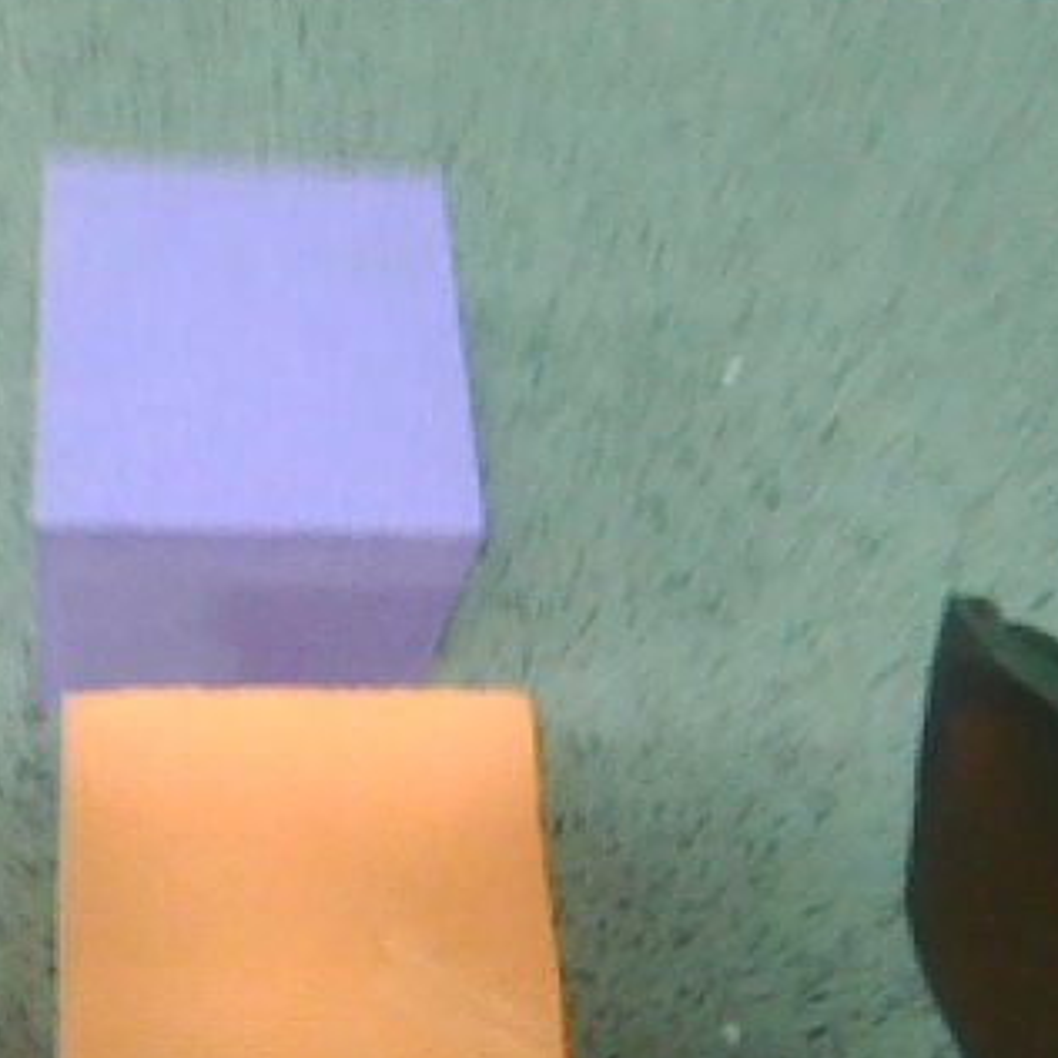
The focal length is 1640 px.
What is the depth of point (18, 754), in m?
0.253
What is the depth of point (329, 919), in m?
0.187
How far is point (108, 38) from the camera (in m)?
0.338
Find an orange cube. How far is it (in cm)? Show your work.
Location: (316, 952)
Opposite edges: (58, 960), (557, 960)
Span in the image = 557 − 58 = 499 px
True span ≈ 5.6 cm
Depth = focal length × true span / span in the image = 1640 × 5.6 / 499 = 18.4 cm
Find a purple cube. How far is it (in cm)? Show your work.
Location: (249, 416)
Opposite edges: (38, 430), (473, 430)
Span in the image = 473 − 38 = 435 px
True span ≈ 5.9 cm
Depth = focal length × true span / span in the image = 1640 × 5.9 / 435 = 22.2 cm
